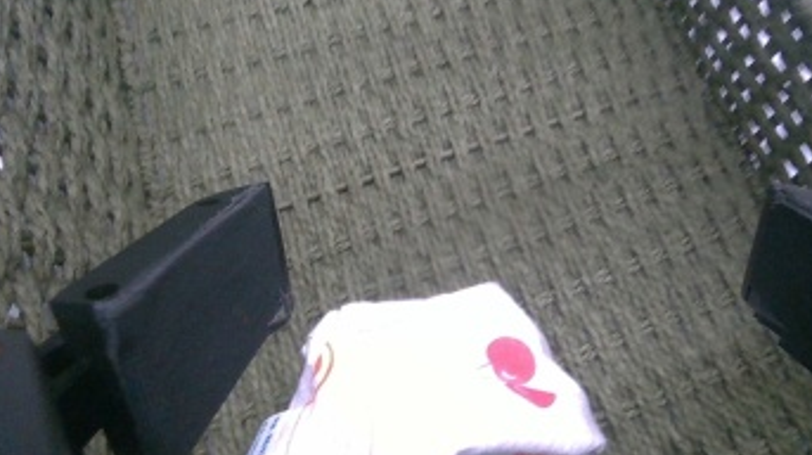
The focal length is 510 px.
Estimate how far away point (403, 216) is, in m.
0.212
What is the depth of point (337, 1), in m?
0.241
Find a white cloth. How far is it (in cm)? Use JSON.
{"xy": [446, 437], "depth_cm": 12.9}
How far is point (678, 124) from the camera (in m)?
0.231
